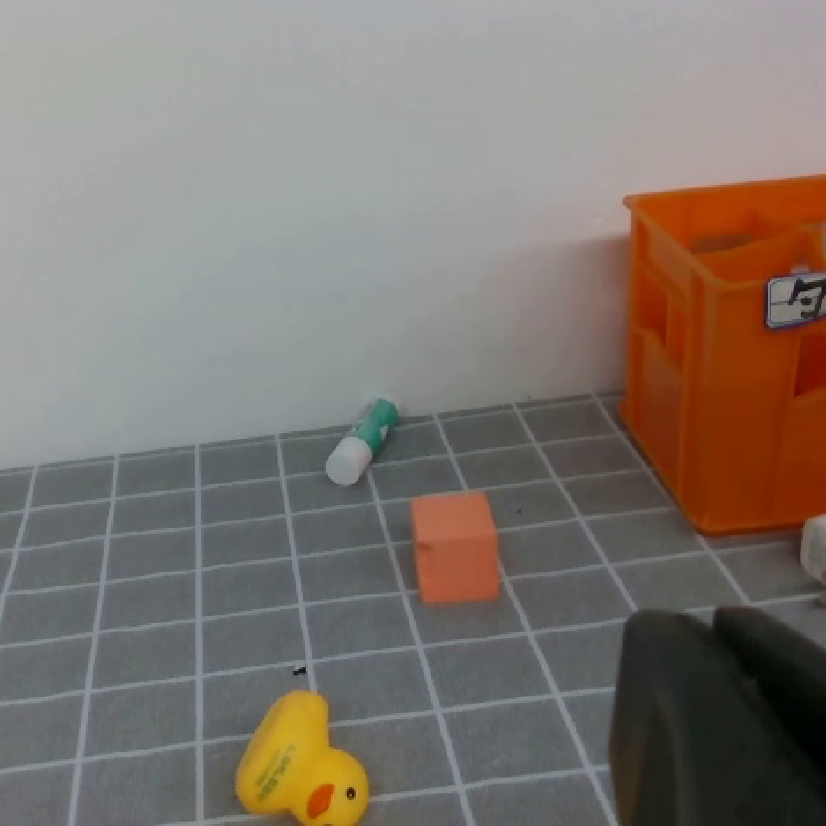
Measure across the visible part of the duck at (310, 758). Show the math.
Actual size ≈ 4.2 cm
Opposite edges: (242, 758), (356, 758)
Size in pixels = 356 - 242 = 114 px
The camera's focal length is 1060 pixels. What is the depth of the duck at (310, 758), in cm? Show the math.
Depth = focal length × actual size / size in pixels = 1060 × 4.2 / 114 = 39.1 cm
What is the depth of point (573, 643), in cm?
46.7
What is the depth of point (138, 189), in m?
0.585
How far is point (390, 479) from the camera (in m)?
0.607
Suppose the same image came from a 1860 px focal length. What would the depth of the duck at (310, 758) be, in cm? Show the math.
Depth = focal length × actual size / size in pixels = 1860 × 4.2 / 114 = 68.5 cm
